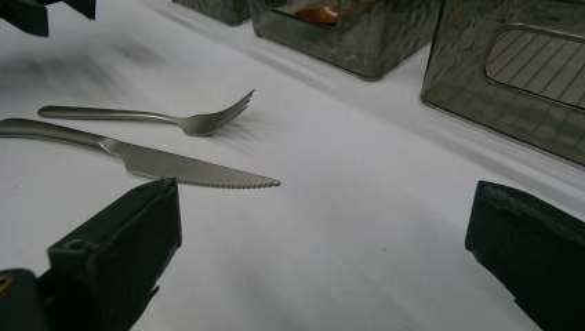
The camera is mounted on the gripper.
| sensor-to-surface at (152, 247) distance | 2.8 inches |
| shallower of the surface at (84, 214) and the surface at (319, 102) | the surface at (84, 214) |
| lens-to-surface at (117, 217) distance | 2.5 inches |
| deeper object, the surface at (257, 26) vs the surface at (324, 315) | the surface at (257, 26) |
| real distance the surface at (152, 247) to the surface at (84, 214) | 5.1 inches |
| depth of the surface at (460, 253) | 5.2 inches |
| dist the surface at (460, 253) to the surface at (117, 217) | 5.3 inches |
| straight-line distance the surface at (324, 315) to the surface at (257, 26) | 10.4 inches |
